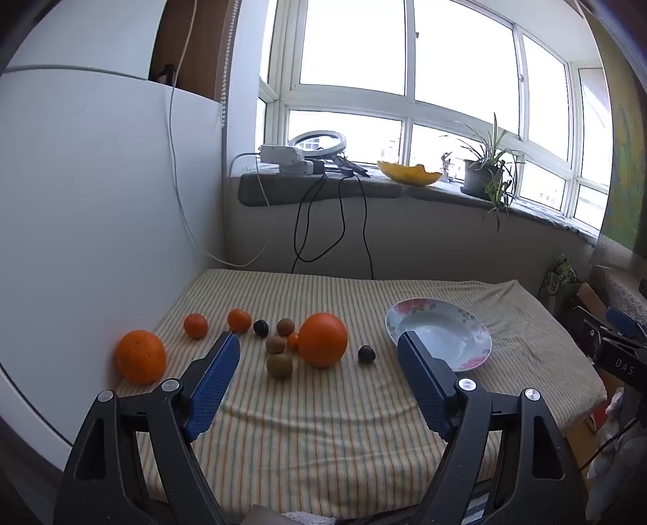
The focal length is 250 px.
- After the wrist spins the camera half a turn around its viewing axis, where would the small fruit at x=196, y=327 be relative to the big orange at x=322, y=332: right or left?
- right
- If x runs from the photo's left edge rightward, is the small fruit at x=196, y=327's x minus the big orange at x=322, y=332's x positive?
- no
